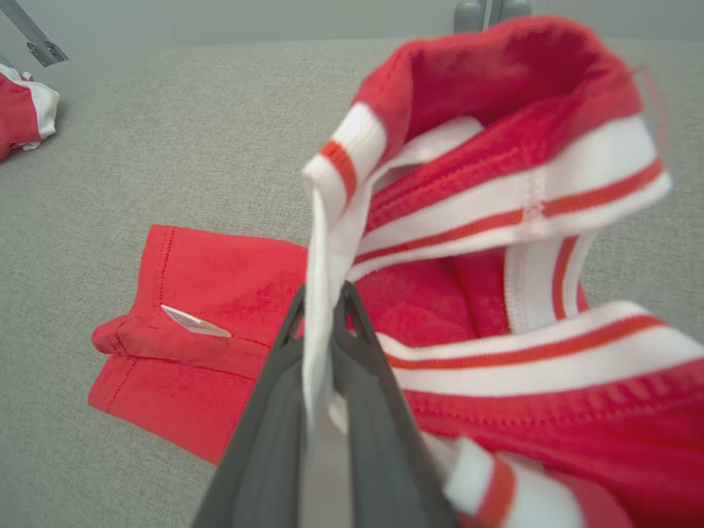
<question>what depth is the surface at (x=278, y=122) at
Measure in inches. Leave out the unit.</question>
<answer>11.8</answer>
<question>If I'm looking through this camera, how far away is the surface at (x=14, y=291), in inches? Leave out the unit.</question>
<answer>10.6</answer>
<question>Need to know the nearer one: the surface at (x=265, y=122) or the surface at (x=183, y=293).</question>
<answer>surface at (x=183, y=293)</answer>
